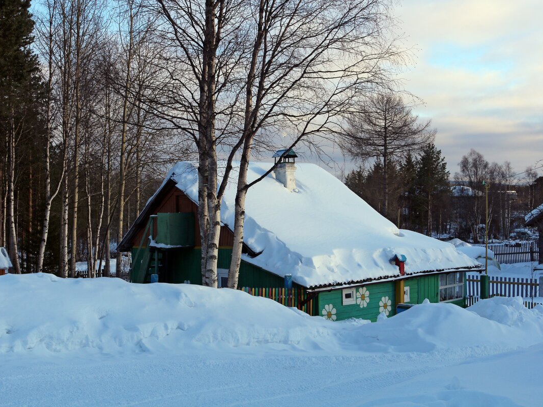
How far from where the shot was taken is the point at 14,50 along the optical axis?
53.2 ft

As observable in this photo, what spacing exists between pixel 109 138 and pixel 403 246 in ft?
42.5

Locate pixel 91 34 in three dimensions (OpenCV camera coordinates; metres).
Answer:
(-7.03, -6.58, 19.23)

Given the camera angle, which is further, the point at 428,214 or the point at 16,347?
the point at 428,214

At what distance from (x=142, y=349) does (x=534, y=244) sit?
118 ft

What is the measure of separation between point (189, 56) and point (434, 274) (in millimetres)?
11974

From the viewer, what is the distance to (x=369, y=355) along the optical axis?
7.12 meters

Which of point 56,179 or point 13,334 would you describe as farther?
point 56,179

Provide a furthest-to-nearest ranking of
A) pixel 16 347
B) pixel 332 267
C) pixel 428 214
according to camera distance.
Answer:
pixel 428 214 > pixel 332 267 > pixel 16 347

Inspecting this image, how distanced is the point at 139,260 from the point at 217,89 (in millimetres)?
9320

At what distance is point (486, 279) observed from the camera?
19415 mm

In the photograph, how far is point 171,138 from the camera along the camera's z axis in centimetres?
2000

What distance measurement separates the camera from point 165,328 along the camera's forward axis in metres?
7.30

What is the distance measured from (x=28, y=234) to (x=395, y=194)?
26.2 m

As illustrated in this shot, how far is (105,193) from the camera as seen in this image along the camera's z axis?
2309 cm

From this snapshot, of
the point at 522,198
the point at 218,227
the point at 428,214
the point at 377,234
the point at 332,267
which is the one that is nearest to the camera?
the point at 218,227

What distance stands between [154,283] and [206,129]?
3.47 metres

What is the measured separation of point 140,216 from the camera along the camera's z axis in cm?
1785

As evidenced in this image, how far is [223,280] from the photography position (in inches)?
613

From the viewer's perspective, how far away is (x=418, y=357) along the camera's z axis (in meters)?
7.01

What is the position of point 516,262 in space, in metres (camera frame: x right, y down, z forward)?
(17.45, 4.22, 35.21)

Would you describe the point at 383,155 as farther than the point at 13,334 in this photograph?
Yes

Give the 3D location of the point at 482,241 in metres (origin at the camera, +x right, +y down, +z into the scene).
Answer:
(23.21, 4.22, 54.36)
